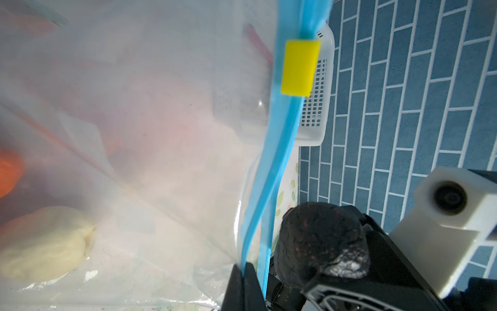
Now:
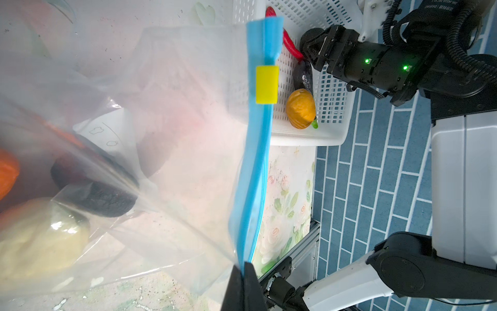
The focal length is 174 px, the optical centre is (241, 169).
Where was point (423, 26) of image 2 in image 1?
moved
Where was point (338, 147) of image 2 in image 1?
[319, 148]
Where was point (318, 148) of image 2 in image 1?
[301, 148]
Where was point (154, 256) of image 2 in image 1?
[146, 251]
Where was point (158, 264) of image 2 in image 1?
[150, 260]
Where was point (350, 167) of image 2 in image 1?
[330, 167]
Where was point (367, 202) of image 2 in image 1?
[347, 198]
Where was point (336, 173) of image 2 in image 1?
[318, 173]
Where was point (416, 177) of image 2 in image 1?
[387, 173]
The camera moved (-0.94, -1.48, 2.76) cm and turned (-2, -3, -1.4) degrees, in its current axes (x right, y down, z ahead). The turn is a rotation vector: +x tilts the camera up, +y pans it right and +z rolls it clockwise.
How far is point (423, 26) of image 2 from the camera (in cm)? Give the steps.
Match in image 1: it moved, so can't triangulate
Estimated depth: about 22.9 cm
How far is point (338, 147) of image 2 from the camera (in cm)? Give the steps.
Match in image 1: (319, 148)
Lens distortion: small
With the camera's turn undone = (319, 148) rotated by (2, 3, 1.4) degrees = (331, 143)
Parallax in x = 331 - 338 = -7 px, too small to triangulate
Estimated depth: about 60.2 cm
